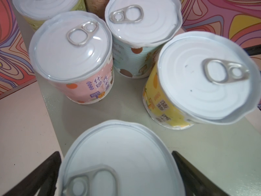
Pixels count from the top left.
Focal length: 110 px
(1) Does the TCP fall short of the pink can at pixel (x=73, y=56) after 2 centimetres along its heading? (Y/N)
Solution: Y
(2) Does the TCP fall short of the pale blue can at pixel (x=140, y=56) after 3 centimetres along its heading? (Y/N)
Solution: Y
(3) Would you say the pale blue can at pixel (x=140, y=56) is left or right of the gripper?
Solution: right
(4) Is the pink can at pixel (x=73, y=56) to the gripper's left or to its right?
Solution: left
